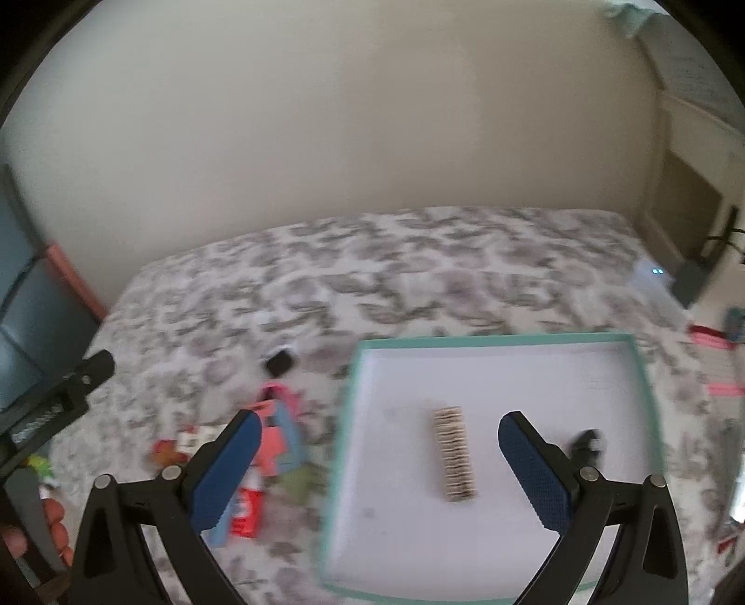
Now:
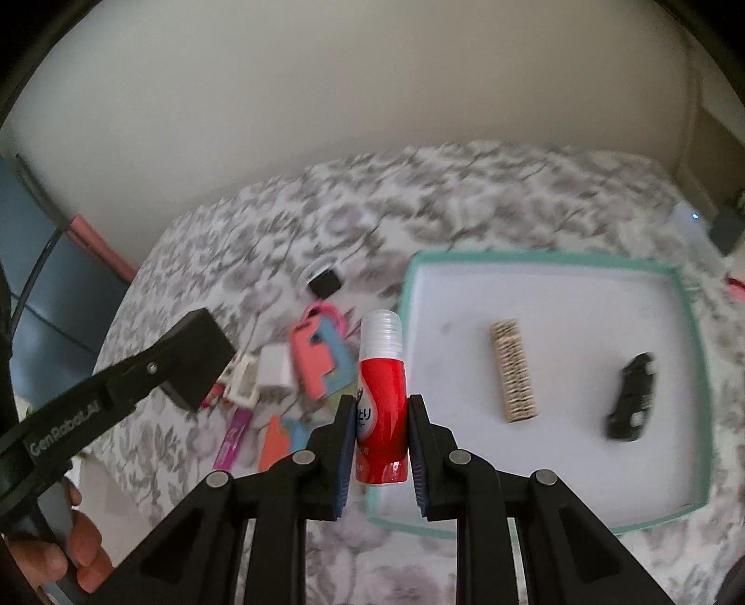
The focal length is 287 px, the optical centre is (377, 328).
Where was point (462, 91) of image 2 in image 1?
[424, 154]
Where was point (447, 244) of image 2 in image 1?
[398, 324]
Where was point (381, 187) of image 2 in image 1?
[339, 259]
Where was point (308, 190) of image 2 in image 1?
[270, 255]
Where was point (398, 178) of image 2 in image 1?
[356, 248]
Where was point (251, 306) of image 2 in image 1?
[211, 376]
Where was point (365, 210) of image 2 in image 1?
[321, 285]
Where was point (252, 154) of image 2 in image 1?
[220, 210]
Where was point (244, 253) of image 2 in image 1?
[207, 318]
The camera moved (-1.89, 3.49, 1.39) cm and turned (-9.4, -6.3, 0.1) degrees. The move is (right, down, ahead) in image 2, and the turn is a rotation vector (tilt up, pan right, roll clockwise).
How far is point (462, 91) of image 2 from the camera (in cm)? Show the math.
Same point in image 1: (424, 154)
Lens distortion: too large to triangulate
Depth ≈ 33.3 cm
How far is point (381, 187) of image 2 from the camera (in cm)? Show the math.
Same point in image 1: (339, 259)
Lens distortion: too large to triangulate
Depth ≈ 37.8 cm
